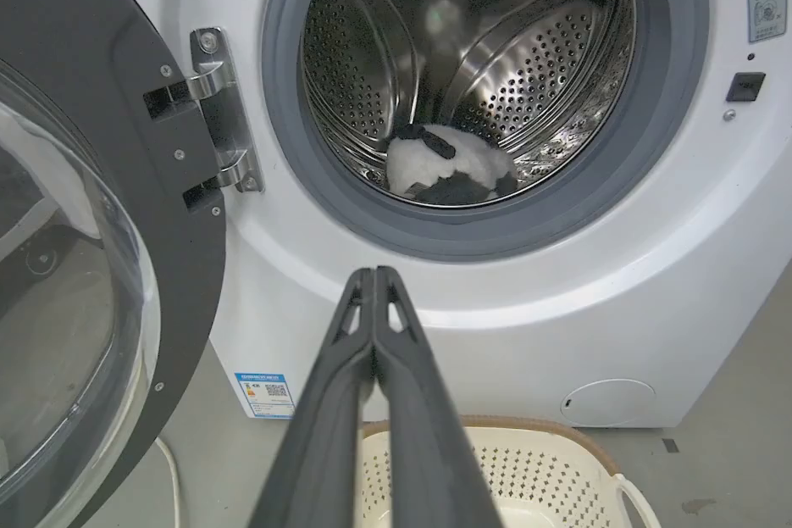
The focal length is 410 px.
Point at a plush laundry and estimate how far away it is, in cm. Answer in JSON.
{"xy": [445, 169], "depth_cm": 52.6}
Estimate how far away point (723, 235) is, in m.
0.363
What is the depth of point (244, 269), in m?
0.443
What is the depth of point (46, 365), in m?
0.292
